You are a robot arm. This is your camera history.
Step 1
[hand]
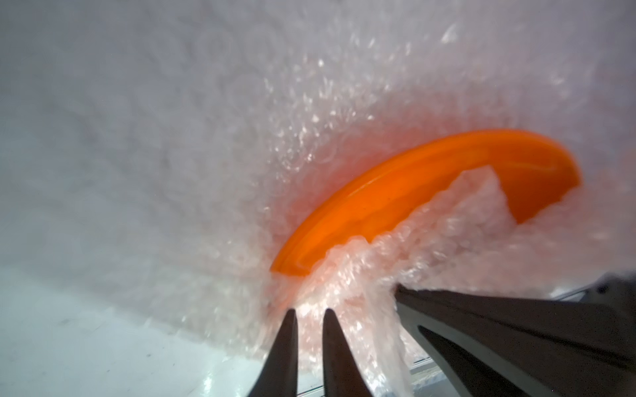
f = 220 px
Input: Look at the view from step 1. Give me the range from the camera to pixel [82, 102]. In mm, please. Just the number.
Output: 57
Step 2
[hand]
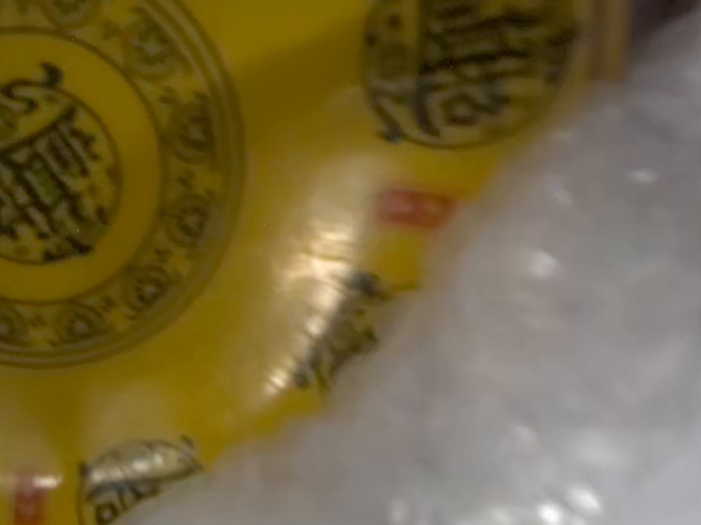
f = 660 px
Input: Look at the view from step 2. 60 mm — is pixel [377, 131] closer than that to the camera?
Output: nope
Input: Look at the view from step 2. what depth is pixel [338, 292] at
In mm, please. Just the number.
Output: 108
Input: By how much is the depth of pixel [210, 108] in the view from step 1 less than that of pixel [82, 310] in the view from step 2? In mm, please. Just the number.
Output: 35
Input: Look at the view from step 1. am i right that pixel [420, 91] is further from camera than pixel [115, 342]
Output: nope
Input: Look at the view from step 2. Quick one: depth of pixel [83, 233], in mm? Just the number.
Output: 94
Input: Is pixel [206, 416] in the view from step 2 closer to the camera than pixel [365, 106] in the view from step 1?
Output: nope
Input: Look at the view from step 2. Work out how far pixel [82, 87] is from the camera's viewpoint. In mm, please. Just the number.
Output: 87
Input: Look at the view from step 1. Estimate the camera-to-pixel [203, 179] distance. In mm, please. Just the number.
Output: 77
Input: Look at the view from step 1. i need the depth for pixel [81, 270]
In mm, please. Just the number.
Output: 89
